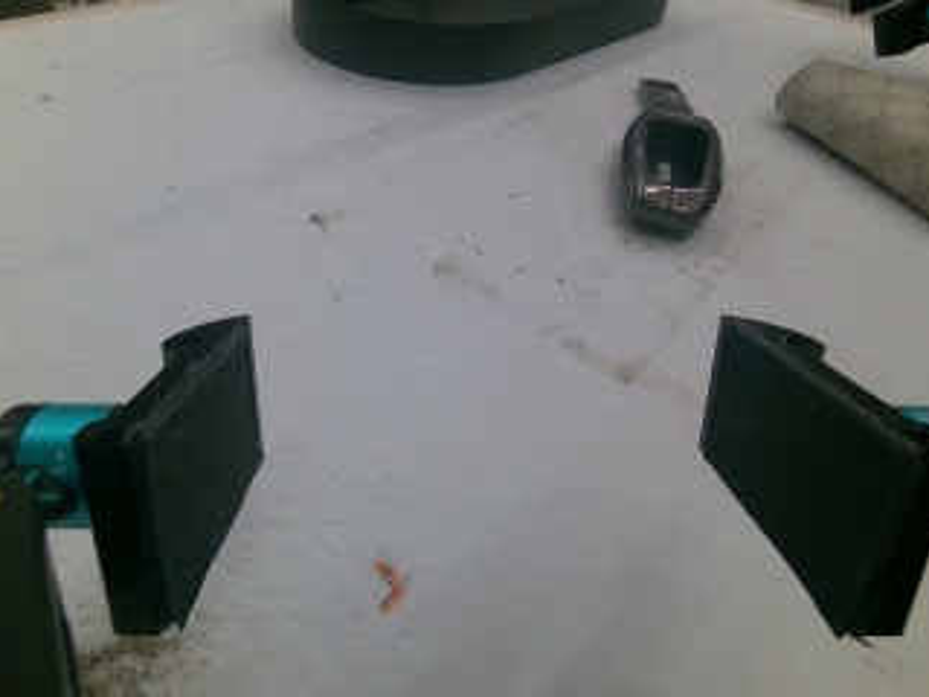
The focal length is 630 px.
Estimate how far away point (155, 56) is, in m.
0.321
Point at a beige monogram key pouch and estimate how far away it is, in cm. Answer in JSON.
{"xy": [915, 135], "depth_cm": 26.7}
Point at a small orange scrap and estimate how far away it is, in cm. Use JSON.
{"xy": [387, 570], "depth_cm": 13.5}
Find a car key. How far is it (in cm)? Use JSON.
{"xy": [672, 143], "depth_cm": 25.5}
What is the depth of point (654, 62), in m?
0.380
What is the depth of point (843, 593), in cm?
7.3
